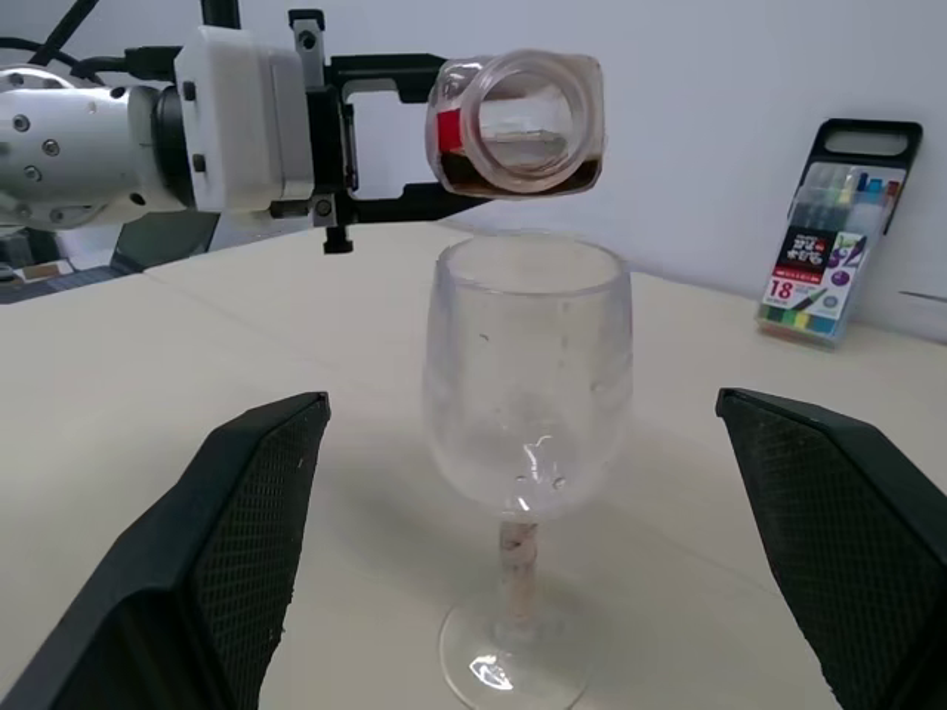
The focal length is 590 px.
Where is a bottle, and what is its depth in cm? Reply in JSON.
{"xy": [518, 117], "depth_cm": 16.9}
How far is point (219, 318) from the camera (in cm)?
57.8
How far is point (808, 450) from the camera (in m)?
0.078
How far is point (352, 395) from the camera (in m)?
0.444
